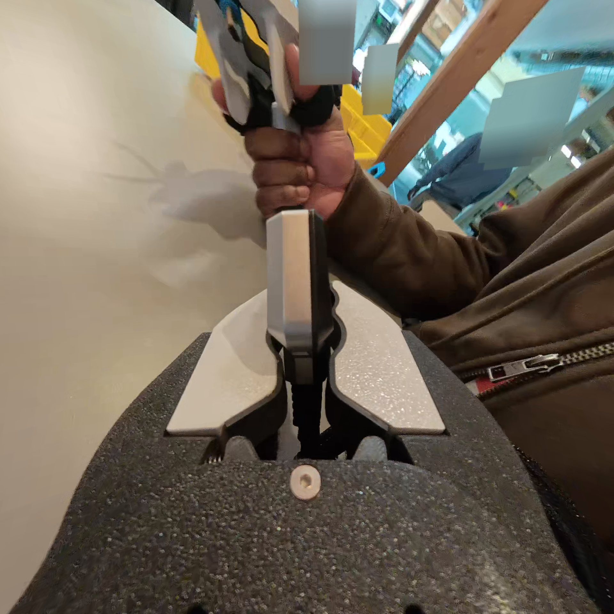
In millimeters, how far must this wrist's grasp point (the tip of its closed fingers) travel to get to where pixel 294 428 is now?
92

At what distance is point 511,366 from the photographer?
7.54 inches

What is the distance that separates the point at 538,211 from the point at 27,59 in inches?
20.15

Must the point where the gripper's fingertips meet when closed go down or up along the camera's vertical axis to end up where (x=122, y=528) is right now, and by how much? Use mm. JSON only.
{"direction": "down", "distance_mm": 47}

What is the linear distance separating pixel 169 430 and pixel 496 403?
0.713 ft

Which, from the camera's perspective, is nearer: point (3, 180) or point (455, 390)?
point (455, 390)

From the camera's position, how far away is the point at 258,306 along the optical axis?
0.108m

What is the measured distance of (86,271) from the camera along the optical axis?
152mm

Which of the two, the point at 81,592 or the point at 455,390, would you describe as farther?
the point at 455,390

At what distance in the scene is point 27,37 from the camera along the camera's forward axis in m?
0.235

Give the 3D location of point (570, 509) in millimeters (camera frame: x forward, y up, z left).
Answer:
(115, -90, -118)

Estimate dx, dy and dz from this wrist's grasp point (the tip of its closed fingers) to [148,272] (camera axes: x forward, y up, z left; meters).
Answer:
(0.029, 0.013, 0.105)

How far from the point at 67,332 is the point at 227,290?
95 mm

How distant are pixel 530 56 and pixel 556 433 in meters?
5.752

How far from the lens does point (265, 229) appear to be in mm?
268

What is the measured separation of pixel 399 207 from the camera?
296 millimetres

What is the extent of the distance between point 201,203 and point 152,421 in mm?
222

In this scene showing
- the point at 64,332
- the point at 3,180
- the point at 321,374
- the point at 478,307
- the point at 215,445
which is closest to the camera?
the point at 215,445

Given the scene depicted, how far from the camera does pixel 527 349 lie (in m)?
0.192

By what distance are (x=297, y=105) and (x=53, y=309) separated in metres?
0.208

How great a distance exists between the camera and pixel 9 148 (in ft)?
0.551

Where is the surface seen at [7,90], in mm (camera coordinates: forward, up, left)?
(192, 161, 223)

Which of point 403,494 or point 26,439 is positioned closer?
point 403,494

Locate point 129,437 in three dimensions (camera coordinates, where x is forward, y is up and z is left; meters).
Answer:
(0.061, -0.031, 0.042)

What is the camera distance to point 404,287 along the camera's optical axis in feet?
0.995

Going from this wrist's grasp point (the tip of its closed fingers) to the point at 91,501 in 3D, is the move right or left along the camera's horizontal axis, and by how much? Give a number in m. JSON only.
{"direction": "left", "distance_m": 0.041}

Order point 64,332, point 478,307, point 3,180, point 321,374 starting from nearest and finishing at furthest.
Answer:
point 321,374 → point 64,332 → point 3,180 → point 478,307
